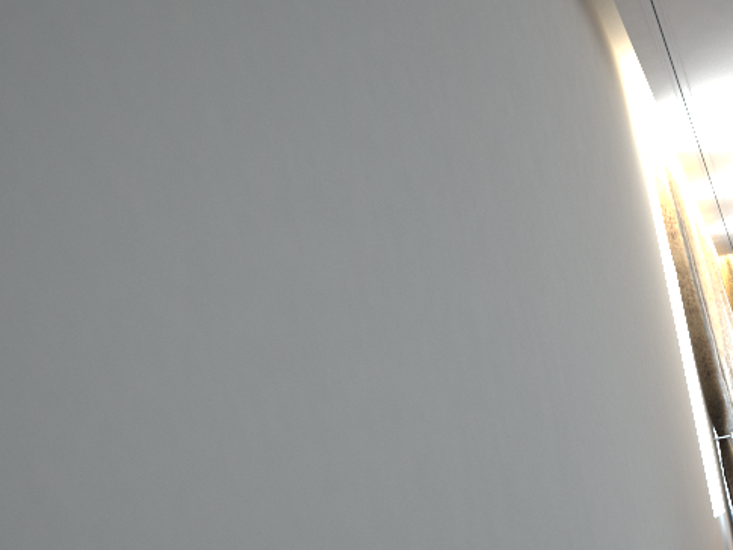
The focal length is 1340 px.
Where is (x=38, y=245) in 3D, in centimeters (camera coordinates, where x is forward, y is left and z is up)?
(149, 36, 3)

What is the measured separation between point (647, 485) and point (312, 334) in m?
4.60

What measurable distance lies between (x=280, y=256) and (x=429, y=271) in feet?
3.34

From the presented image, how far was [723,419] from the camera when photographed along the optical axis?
12345mm

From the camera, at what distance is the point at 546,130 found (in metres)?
5.76

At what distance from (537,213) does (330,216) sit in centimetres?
257

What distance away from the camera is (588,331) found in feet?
18.6

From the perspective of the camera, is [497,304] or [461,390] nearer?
[461,390]

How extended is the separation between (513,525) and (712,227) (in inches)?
525

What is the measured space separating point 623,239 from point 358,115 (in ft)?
17.7

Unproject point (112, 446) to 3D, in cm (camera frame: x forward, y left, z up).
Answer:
(154, 29, -20)

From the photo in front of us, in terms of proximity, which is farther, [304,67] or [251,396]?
[304,67]

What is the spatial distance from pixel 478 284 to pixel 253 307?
1719 mm

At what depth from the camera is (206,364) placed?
184 cm

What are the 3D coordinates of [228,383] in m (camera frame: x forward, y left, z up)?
(1.90, 0.20, -0.15)

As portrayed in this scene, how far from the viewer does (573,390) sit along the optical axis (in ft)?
16.2

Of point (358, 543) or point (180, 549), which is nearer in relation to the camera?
point (180, 549)

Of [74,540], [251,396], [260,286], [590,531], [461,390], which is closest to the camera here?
[74,540]

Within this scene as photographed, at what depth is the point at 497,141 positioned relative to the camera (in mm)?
4531

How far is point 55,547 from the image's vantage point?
4.51ft

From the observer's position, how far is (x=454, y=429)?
10.1 feet

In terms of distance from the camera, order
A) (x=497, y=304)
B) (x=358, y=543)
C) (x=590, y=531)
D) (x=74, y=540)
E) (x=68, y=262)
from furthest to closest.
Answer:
(x=590, y=531) → (x=497, y=304) → (x=358, y=543) → (x=68, y=262) → (x=74, y=540)

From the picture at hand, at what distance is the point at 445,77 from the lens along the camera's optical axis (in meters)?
3.90
